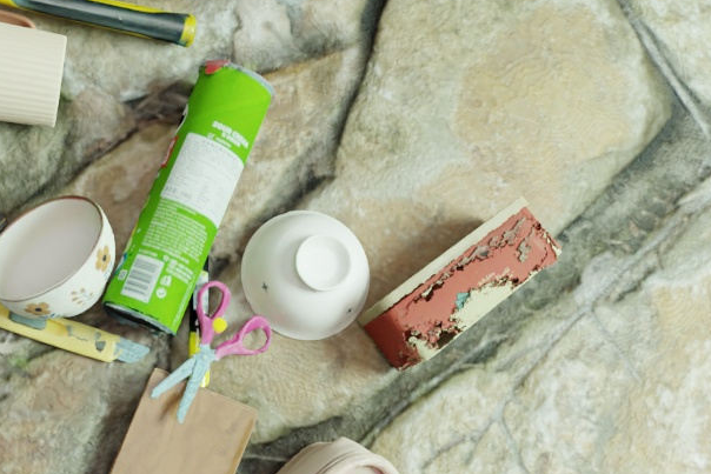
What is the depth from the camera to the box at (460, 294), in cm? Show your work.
Edges: (378, 350), (543, 227)
Real size parallel to the image plane ≈ 17.9 cm
Size in the image = √((543 − 378)² + (350 − 227)²) = 206 px
Focal length ≈ 1080 px
Depth = focal length × real size / size in the image = 1080 × 17.9 / 206 = 93.8 cm
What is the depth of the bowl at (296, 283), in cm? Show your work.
Edges: (240, 275), (370, 275)
Real size parallel to the image plane ≈ 11.2 cm
Size in the image = 370 − 240 = 130 px
Depth = focal length × real size / size in the image = 1080 × 11.2 / 130 = 93.0 cm
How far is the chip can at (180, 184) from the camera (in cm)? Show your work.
Edges: (246, 68), (138, 322)
Real size parallel to the image plane ≈ 23.6 cm
Size in the image = √((246 − 138)² + (322 − 68)²) = 276 px
Depth = focal length × real size / size in the image = 1080 × 23.6 / 276 = 92.3 cm
